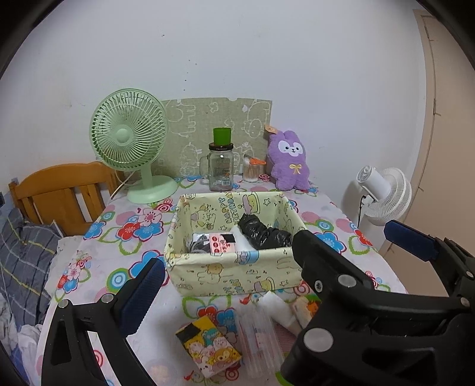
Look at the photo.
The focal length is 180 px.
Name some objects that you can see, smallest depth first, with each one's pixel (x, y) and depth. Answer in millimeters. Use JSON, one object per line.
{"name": "clear plastic case", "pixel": [262, 354], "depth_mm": 160}
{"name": "yellow cartoon box", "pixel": [211, 351], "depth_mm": 163}
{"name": "yellow cartoon box", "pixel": [238, 273], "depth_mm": 224}
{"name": "black plastic bag", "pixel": [260, 237], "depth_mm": 300}
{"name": "green desk fan", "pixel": [128, 131], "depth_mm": 331}
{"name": "green cup", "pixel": [221, 136], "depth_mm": 476}
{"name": "glass jar", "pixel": [217, 166], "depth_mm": 510}
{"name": "purple plush toy", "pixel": [290, 169], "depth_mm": 553}
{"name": "cotton swab container", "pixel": [252, 167], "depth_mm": 589}
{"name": "white fan", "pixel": [390, 190], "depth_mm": 589}

